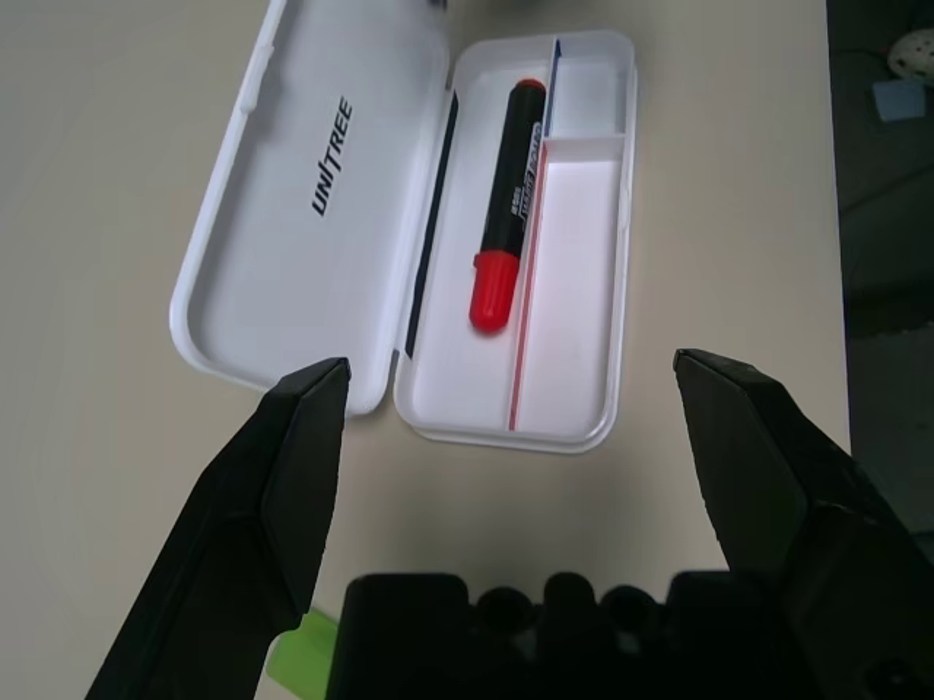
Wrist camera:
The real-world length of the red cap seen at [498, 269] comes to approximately 3 cm.
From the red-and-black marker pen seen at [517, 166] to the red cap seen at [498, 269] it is 5 cm.
